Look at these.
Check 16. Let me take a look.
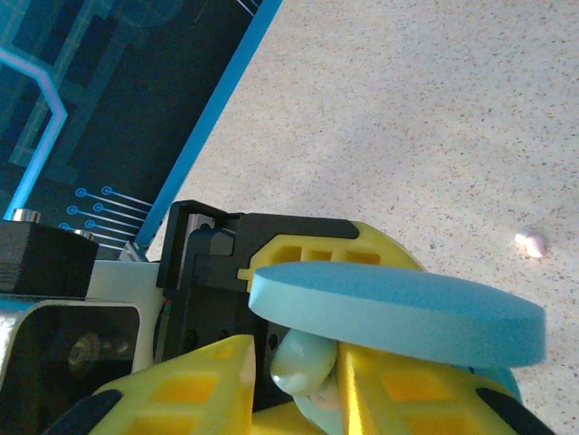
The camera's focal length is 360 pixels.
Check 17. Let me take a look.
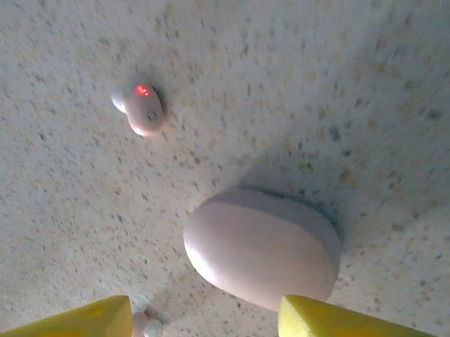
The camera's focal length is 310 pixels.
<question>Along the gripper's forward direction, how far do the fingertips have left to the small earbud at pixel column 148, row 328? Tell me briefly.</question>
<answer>About 2.8 inches along the axis.</answer>
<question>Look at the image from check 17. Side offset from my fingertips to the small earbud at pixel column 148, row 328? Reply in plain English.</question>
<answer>For the small earbud at pixel column 148, row 328: 1.4 inches to the left.</answer>
